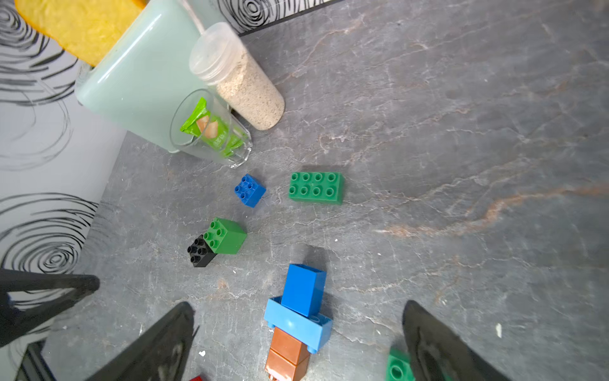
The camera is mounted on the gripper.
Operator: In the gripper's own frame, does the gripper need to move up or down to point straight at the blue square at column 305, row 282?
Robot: Down.
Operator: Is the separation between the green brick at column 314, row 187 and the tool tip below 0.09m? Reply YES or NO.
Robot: NO.
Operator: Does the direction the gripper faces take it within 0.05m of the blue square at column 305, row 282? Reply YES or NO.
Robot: NO.
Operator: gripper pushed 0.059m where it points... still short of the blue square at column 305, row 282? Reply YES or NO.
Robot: YES.
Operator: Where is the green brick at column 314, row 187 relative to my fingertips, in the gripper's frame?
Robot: 0.017m right, 0.022m down and 0.164m forward.
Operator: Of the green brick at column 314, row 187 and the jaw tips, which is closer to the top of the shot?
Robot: The green brick at column 314, row 187.
